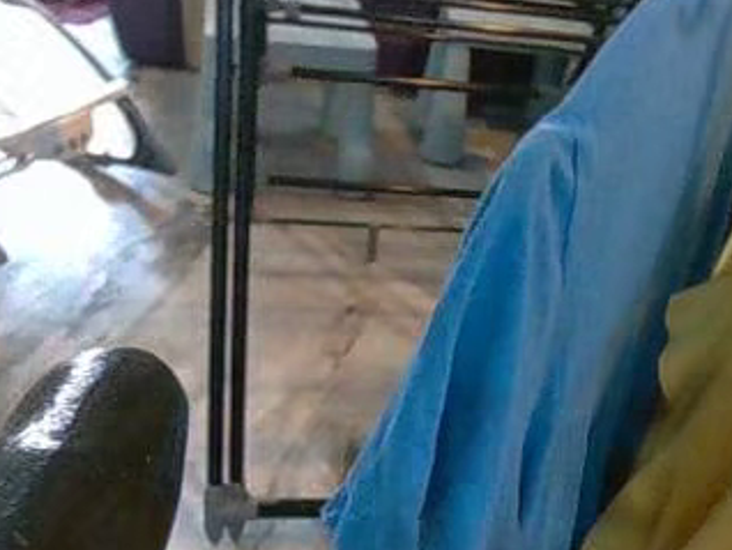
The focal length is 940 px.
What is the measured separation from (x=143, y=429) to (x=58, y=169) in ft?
5.369

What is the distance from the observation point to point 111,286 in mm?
1392

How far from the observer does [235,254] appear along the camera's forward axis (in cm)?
94.8

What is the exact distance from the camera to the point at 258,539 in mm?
1037

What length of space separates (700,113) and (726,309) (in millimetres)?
118

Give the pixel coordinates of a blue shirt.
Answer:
[562, 419]

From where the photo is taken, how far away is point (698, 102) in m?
0.441

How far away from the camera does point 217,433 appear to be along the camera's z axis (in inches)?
38.64

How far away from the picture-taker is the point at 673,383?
52.8cm

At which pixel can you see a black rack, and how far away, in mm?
(240, 166), 930 mm

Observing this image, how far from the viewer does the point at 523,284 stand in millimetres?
365

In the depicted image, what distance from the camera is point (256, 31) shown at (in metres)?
0.904

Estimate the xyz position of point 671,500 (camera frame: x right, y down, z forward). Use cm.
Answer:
(17.7, 13.0, 52.5)

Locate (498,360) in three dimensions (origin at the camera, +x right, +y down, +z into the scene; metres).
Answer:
(0.053, 0.034, 0.371)

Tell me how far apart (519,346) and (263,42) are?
2.068ft
